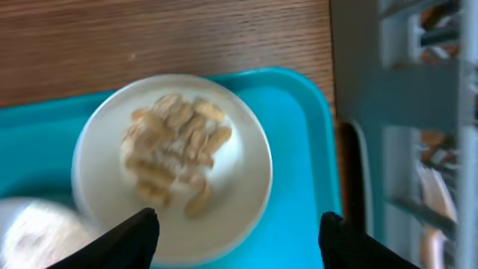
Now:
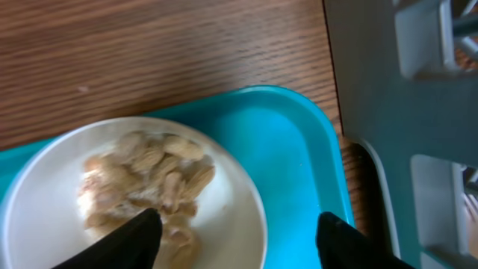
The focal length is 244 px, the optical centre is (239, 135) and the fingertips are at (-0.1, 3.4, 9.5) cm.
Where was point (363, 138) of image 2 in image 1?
[351, 117]
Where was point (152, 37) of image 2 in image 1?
[192, 21]
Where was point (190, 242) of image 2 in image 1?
[205, 188]
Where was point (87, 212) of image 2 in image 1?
[127, 155]
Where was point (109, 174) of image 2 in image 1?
[148, 125]
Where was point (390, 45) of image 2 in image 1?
[376, 43]
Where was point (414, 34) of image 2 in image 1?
[392, 36]
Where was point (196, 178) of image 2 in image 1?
[217, 136]
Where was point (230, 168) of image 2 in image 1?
[244, 131]
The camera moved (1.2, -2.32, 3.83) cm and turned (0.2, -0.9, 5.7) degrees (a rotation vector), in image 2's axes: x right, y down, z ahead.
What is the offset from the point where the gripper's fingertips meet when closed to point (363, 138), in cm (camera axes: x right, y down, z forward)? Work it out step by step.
Match in image 1: (351, 117)
Lens distortion: small
Without the rotation = (351, 117) rotated by (-0.2, 0.9, -5.7) degrees = (353, 106)
Parallax in y = 106 - 138 = -32 px
Pixels from centre = 106 - 135 = -29 px
Depth = (focal length · move down - pixels from centre · move ahead) / parallax = (244 · (-2.32) - (-29) · 3.83) / (-32) = (-566.08 - (-111.07)) / (-32) = -455.01 / (-32) = 14.2 cm
Right of the camera = (x - centre x) · depth / focal length = (363 - 239) · 14.2 / 244 = 7.2 cm
Down from the camera = (y - centre y) · depth / focal length = (138 - 135) · 14.2 / 244 = 0.2 cm
Offset = (right, down, depth) - fingertips = (7.2, 0.2, 14.2) - (-0.1, 3.4, 9.5) = (7.3, -3.2, 4.7) cm
Would the fingertips close on that exact spot? no
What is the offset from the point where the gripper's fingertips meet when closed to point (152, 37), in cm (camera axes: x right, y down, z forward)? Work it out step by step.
Match in image 1: (192, 21)
Lens distortion: small
Without the rotation = (192, 21) rotated by (-0.2, 0.9, -5.7) degrees = (185, 27)
Parallax in x = 185 - 152 = 33 px
Pixels from centre = 185 - 239 = -54 px
Depth = (focal length · move right - pixels from centre · move ahead) / parallax = (244 · 1.2 - (-54) · 3.83) / 33 = (292.8 - (-206.82)) / 33 = 499.62 / 33 = 15.1 cm
Right of the camera = (x - centre x) · depth / focal length = (152 - 239) · 15.1 / 244 = -5.4 cm
Down from the camera = (y - centre y) · depth / focal length = (37 - 135) · 15.1 / 244 = -6.1 cm
Offset = (right, down, depth) - fingertips = (-5.4, -6.1, 15.1) - (-0.1, 3.4, 9.5) = (-5.3, -9.5, 5.6) cm
Would the fingertips close on that exact spot? no
